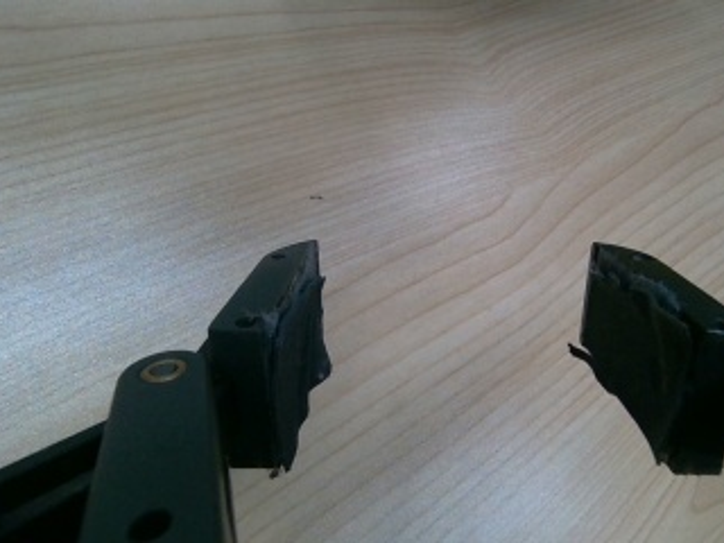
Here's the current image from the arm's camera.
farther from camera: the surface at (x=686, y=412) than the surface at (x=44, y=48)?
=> no
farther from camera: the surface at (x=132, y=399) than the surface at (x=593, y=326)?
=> no
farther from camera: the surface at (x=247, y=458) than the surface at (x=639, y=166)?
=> no
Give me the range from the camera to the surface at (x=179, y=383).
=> about 68 mm
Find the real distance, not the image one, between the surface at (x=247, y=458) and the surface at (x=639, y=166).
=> about 192 mm
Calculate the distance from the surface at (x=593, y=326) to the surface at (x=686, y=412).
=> about 28 mm
